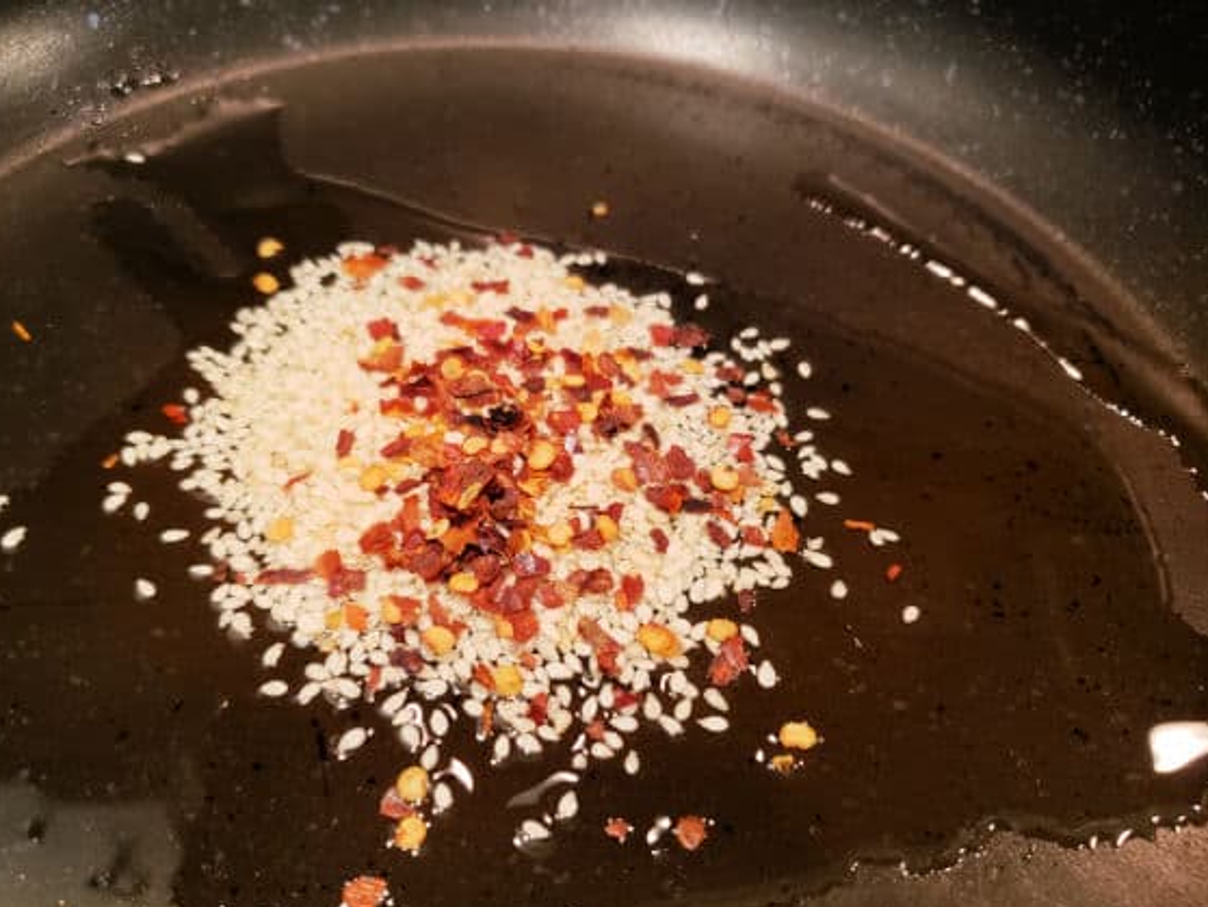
Prompt: How far apart are the pile of spices at <494, 505> and the surface at <382, 256> in real space, point to point, in centimetres? Answer in a sentence.
Response: A string stretched from the pile of spices at <494, 505> to the surface at <382, 256> would measure 5.4 cm.

Prompt: How far is the pile of spices from me, looking through this camera, in centimetres? Tell me briefly.
Response: The pile of spices sits 19.8 cm from the camera.

Prompt: Check whether the surface at <382, 256> lies at a greater depth than the surface at <957, 618>.
Response: Yes.

Prompt: Can you tell how far the surface at <540, 587> is from the camera, in centimetres? Tell me briefly.
Response: The surface at <540, 587> is at a depth of 19.5 cm.

Prompt: Checking: how far is the surface at <903, 752> from my camera right now, in centimetres? Answer in a sentence.
Response: The range from the camera to the surface at <903, 752> is 19.0 cm.

